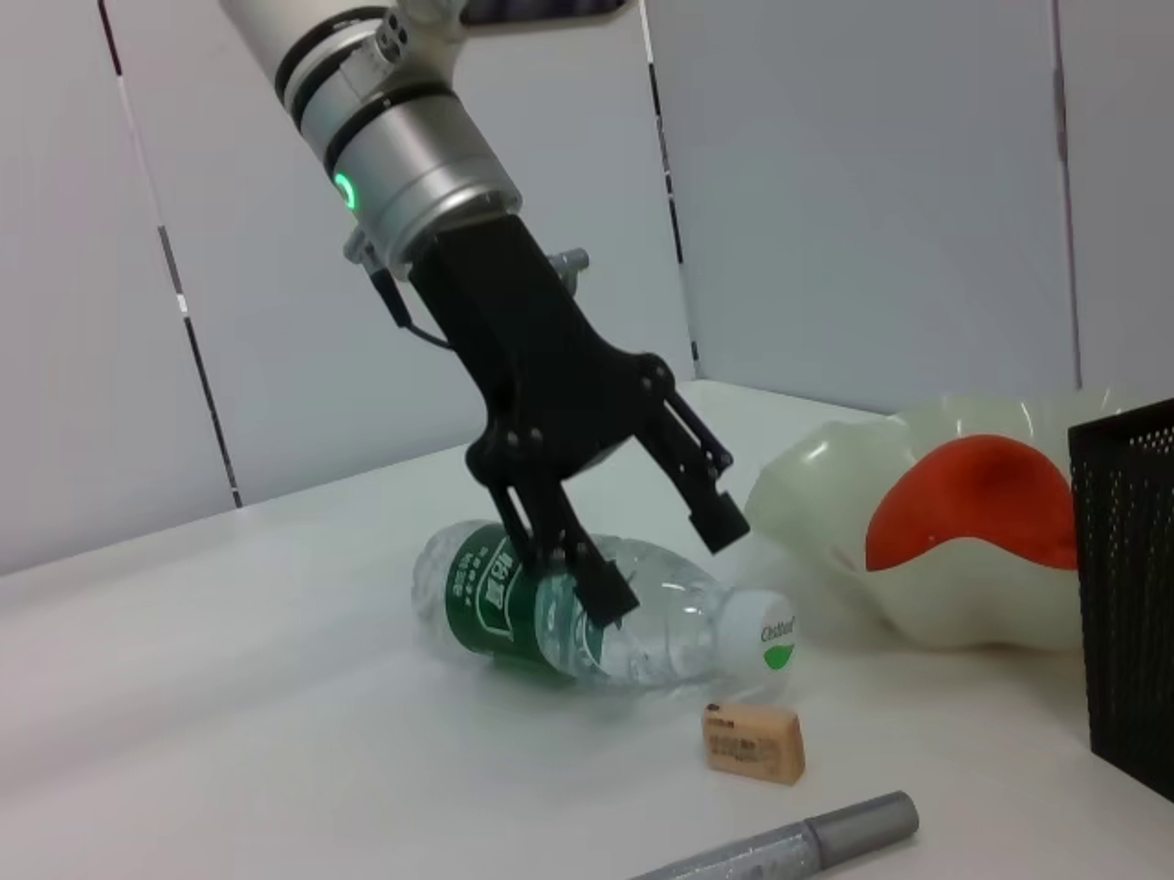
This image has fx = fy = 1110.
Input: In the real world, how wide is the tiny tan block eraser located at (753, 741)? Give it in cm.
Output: 3.4 centimeters
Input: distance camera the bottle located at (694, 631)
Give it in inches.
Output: 16.5 inches
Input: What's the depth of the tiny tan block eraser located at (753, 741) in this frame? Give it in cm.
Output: 37.1 centimeters
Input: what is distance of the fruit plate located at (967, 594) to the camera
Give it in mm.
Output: 403 millimeters
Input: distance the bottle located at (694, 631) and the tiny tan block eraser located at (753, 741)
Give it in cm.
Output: 5.8 centimeters
